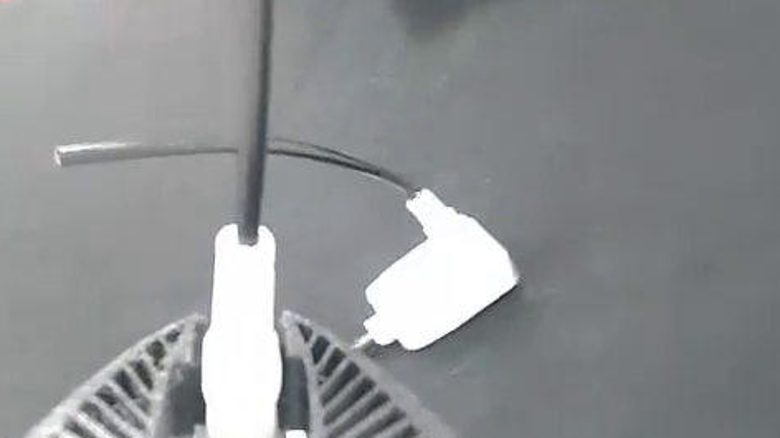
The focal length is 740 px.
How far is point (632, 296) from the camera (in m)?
0.272
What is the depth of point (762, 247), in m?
0.262
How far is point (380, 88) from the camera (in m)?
0.393
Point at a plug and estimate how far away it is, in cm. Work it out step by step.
Location: (460, 268)
Opposite edges: (411, 349), (473, 219)
Size in pixels = √((473 − 411)² + (349 − 219)²) = 144 px
Actual size ≈ 5.6 cm
Depth = focal length × actual size / size in pixels = 740 × 5.6 / 144 = 28.8 cm
